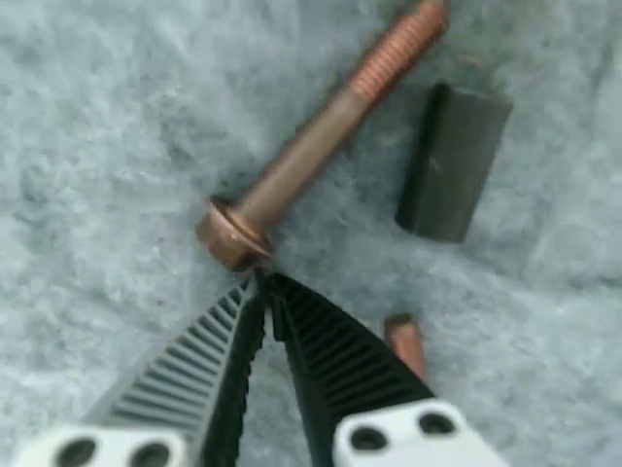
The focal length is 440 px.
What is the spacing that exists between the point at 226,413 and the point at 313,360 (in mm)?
21

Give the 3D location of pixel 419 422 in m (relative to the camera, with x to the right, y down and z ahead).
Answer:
(0.019, 0.032, 0.076)

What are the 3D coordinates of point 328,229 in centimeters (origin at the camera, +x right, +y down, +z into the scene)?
(0.5, -0.2, 12.2)

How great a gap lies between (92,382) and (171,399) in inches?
2.43

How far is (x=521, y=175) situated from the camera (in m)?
0.122

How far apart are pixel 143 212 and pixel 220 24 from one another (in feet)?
0.169

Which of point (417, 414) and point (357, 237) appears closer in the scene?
point (417, 414)

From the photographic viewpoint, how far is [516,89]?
4.56 inches

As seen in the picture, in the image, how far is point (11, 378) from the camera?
128 mm

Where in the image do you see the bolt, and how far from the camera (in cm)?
[311, 155], 10.9 cm

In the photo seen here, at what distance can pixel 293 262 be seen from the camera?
0.124m

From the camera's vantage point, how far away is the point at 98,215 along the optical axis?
0.117 meters

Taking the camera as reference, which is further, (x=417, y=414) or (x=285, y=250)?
(x=285, y=250)

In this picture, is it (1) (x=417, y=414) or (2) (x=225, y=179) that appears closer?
(1) (x=417, y=414)

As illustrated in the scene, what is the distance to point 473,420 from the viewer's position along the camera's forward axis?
14.4 cm

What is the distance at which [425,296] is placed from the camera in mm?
130

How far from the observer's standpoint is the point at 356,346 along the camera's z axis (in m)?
0.097

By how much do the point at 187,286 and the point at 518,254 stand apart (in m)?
0.096
